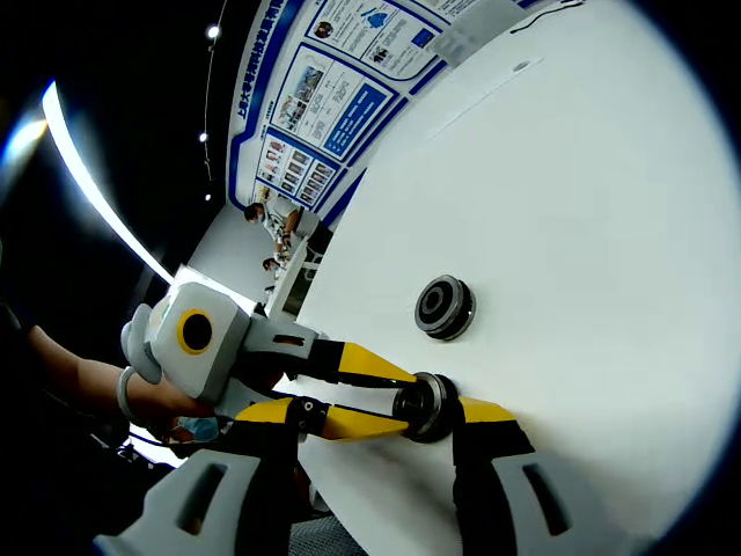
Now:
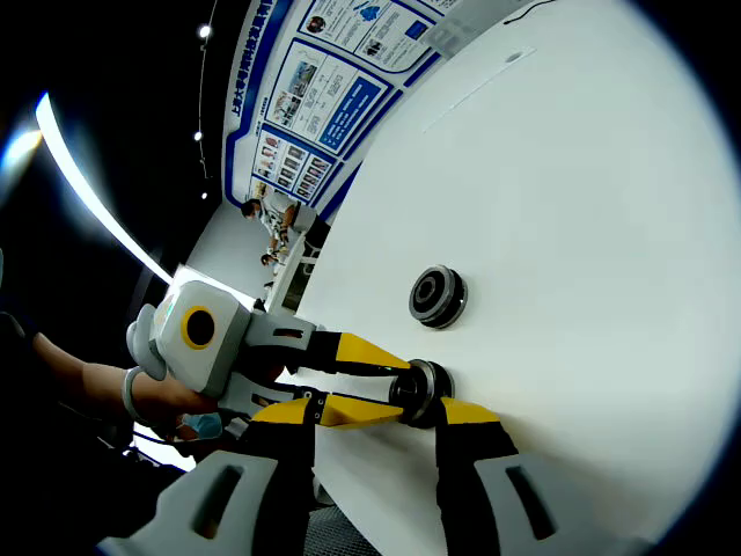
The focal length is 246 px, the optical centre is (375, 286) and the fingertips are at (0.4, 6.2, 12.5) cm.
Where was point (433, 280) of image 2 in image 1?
[441, 291]
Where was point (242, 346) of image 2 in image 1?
[240, 352]
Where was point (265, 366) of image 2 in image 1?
[264, 373]
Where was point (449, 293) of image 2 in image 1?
[458, 305]
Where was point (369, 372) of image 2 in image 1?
[373, 383]
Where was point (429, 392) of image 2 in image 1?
[435, 406]
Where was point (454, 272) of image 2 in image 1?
[462, 283]
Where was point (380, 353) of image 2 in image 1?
[384, 365]
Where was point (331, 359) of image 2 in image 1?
[334, 370]
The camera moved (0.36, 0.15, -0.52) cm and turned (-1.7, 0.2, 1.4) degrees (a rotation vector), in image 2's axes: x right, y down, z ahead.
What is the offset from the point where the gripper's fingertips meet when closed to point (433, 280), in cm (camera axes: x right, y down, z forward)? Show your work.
In image 1: (441, 291)
Lens distortion: small
Corrected for the turn = (441, 291) rotated by (1.7, -0.2, -1.4) degrees = (440, 282)
Shift in x = 440 - 433 = 7 px, too small to triangulate
Depth: about 16.3 cm
Right of the camera: about 4.0 cm
Down from the camera: about -0.4 cm
From the fingertips = (right, down, depth) - fingertips = (4.0, -0.4, 16.3) - (0.4, 6.2, 12.5) = (3.6, -6.6, 3.8) cm
Between the fingers? no
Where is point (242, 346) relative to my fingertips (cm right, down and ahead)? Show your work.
In image 1: (240, 352)
Lens distortion: too large to triangulate
Depth: about 15.3 cm
Right of the camera: about -9.4 cm
Down from the camera: about 4.3 cm
From the fingertips = (right, down, depth) - fingertips = (-9.4, 4.3, 15.3) - (0.4, 6.2, 12.5) = (-9.8, -1.9, 2.8) cm
Between the fingers? no
